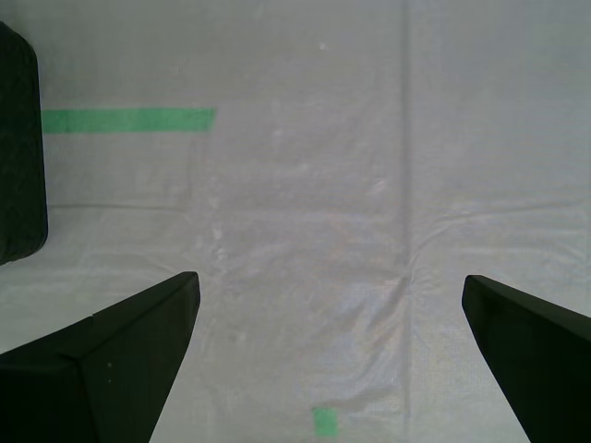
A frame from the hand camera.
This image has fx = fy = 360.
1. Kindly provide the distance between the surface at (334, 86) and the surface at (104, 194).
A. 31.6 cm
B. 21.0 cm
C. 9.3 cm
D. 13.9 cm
B.
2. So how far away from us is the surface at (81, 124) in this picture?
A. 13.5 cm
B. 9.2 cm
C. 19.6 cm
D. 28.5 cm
D.
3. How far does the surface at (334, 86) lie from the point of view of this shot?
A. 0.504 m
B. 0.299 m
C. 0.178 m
B.
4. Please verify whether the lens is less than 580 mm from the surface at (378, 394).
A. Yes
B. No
A.
